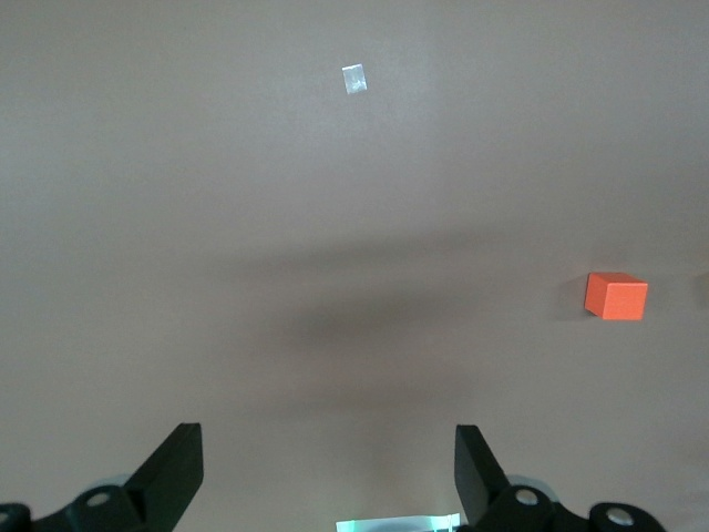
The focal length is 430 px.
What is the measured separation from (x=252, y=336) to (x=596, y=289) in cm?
46.0

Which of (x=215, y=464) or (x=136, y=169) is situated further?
(x=215, y=464)

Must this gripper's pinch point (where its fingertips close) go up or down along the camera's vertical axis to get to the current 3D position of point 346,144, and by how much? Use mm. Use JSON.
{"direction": "up", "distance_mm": 216}

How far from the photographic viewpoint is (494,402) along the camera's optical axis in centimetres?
61.5

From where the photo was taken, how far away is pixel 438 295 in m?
0.57

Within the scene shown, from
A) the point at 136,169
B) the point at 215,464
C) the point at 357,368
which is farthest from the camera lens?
the point at 215,464

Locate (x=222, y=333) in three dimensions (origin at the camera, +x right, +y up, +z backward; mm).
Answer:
(-186, -85, -588)

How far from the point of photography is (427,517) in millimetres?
667

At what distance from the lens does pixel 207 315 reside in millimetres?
582

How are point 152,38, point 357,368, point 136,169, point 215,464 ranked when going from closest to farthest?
point 152,38, point 136,169, point 357,368, point 215,464

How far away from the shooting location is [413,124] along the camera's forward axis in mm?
518

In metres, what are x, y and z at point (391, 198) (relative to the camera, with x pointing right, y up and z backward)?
(0.042, 0.090, -0.541)

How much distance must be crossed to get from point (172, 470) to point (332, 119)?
46.0 centimetres

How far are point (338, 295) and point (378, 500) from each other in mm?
338

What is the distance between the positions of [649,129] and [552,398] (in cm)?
37.6

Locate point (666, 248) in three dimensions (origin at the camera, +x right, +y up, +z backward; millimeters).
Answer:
(403, 29, -556)

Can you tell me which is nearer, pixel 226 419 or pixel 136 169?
pixel 136 169

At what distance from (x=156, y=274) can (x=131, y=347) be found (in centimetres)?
11.6

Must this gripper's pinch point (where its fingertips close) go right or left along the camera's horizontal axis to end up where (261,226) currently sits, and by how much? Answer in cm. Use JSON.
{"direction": "left", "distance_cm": 11.3}

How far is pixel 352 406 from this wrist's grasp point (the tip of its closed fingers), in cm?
47.2

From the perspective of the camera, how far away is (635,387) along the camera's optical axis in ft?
2.00

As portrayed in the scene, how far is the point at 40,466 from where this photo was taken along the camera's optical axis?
2.112ft

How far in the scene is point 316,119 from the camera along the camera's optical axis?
516 mm

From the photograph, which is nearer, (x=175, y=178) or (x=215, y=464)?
(x=175, y=178)

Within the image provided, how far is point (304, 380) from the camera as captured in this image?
0.61 metres

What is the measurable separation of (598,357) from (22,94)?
0.81 metres

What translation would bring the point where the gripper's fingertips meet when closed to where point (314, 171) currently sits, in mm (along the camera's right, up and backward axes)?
(-44, 186, -368)
